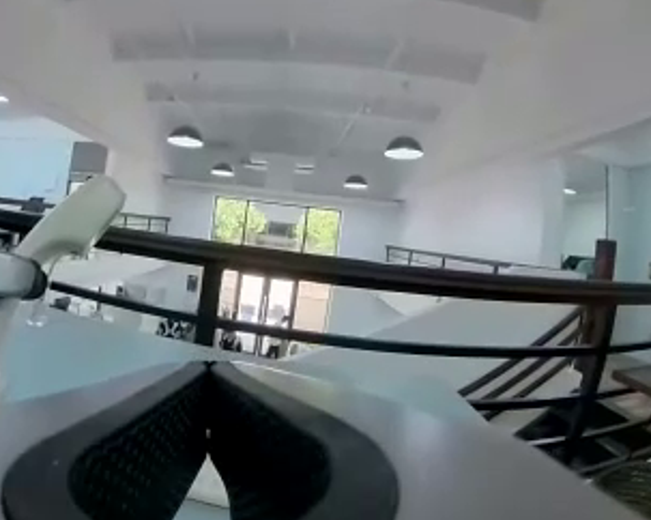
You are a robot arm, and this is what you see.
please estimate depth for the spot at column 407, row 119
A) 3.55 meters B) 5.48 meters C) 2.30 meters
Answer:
B) 5.48 meters
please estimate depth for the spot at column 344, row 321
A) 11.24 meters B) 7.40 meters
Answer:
B) 7.40 meters
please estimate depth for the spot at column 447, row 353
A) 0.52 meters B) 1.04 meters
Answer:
B) 1.04 meters
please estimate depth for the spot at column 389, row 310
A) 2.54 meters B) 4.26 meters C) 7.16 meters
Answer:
C) 7.16 meters
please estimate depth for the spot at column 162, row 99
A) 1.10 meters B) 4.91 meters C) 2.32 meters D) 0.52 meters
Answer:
B) 4.91 meters
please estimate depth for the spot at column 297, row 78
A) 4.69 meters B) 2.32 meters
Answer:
A) 4.69 meters
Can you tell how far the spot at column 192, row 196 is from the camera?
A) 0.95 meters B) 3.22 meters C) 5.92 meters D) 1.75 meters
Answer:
C) 5.92 meters
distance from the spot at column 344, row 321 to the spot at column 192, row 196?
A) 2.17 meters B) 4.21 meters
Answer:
B) 4.21 meters
